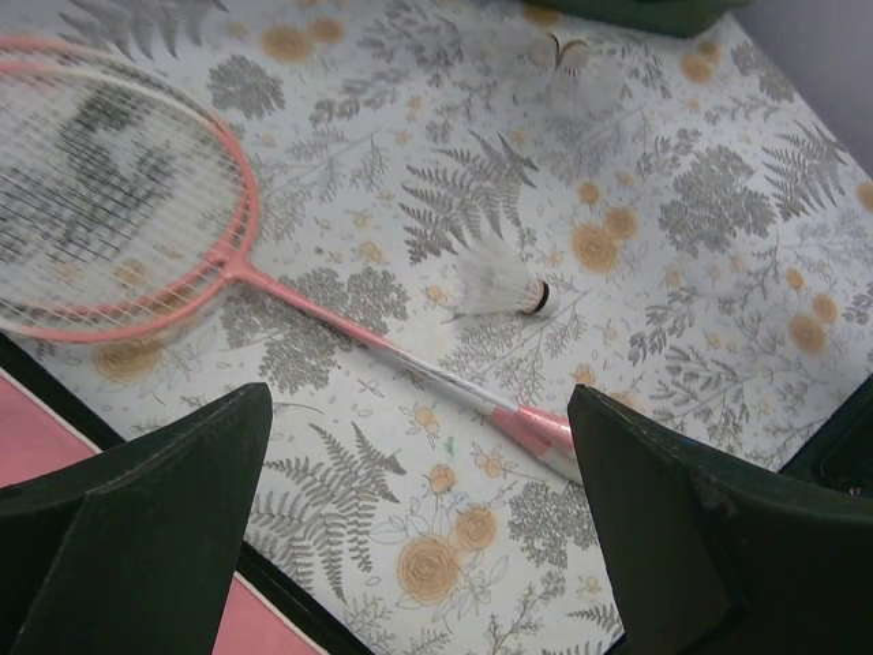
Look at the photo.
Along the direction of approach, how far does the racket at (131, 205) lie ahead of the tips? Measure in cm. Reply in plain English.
22.2 cm ahead.
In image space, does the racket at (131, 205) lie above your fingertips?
Yes.
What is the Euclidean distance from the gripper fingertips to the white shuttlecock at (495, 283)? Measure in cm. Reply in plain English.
27.6 cm in a straight line.
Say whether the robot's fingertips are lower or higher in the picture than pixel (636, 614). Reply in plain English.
The robot's fingertips are higher in the picture.
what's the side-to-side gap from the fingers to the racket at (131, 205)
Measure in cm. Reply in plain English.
20.5 cm to the left.
